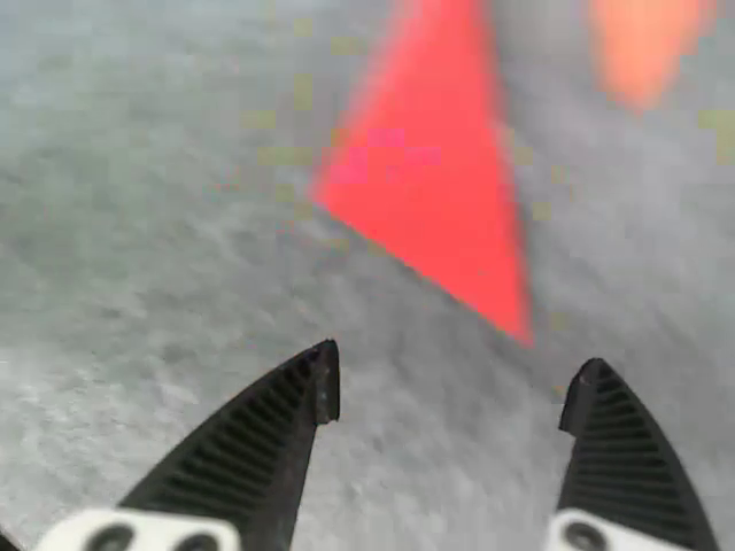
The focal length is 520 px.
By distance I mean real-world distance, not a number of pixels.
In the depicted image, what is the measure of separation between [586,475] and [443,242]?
0.256 feet

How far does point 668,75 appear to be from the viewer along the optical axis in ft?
0.410

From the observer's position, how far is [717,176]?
13.3cm

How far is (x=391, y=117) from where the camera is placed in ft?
0.447

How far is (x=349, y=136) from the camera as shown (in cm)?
14.0

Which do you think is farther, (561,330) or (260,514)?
(561,330)

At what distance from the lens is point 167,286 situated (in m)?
0.167

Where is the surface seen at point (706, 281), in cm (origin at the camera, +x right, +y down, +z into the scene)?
(9.1, 0.2, 14.5)

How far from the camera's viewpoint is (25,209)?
16.0 cm

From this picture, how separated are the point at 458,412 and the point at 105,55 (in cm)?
14.9

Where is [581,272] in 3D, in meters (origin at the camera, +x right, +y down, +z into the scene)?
(0.058, -0.001, 0.148)

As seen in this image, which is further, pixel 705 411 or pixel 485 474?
pixel 485 474

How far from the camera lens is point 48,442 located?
0.205m

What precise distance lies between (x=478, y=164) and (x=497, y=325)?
0.166 ft

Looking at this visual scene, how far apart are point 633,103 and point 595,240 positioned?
0.036 metres

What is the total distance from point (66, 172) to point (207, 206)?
43mm

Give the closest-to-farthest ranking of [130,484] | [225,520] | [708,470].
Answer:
[225,520]
[708,470]
[130,484]

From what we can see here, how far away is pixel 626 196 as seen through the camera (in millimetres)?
138

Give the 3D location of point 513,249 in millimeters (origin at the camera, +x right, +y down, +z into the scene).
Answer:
(39, -8, 148)

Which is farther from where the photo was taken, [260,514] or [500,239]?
[500,239]

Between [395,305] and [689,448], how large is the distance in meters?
0.107

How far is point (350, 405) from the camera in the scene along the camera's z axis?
0.180m

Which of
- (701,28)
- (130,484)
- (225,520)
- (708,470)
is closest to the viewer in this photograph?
(225,520)
